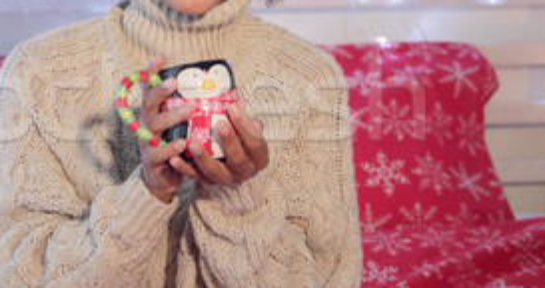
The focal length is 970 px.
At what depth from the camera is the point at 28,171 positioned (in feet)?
3.78

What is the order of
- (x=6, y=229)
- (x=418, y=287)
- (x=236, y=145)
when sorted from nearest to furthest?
(x=236, y=145) < (x=6, y=229) < (x=418, y=287)

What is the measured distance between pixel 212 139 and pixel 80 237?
21cm

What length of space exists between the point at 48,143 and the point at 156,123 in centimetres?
27

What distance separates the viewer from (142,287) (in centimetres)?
116

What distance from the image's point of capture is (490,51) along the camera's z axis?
229 cm

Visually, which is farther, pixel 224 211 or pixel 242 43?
pixel 242 43

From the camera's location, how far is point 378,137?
6.49 feet

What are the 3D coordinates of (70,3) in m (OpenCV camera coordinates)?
(-0.44, -0.31, 2.09)

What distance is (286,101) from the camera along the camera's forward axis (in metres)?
1.25

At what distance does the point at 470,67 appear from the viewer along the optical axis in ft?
6.92

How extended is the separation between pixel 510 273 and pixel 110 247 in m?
0.98

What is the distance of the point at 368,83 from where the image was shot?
201 centimetres

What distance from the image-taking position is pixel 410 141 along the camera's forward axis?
6.52ft

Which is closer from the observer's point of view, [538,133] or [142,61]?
[142,61]

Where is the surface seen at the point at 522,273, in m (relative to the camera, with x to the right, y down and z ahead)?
(0.43, 0.22, 1.79)

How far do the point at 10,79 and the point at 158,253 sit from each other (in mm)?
296

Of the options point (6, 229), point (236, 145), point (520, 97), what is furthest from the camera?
point (520, 97)

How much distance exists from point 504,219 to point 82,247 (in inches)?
46.5

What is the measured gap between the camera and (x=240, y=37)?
4.26ft

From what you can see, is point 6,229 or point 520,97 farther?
point 520,97

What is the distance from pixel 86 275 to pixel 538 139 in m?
1.61

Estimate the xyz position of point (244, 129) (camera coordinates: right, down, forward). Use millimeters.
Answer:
(-28, -15, 955)
